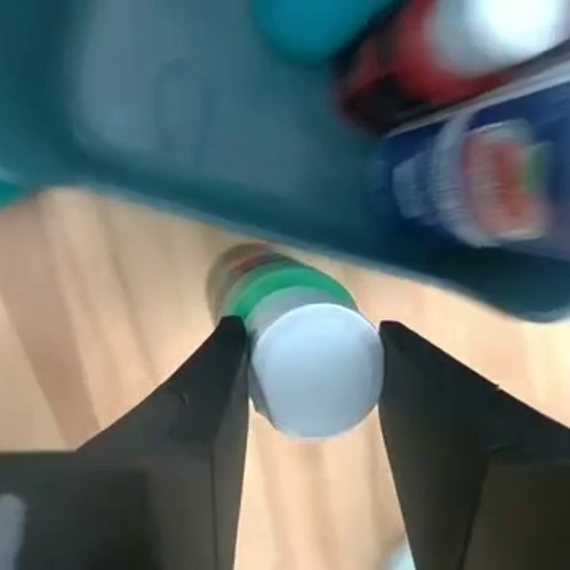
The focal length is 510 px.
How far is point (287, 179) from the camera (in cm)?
21.1
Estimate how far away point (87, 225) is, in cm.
20.2
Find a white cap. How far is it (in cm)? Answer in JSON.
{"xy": [319, 350], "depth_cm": 9.2}
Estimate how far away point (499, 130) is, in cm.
12.3
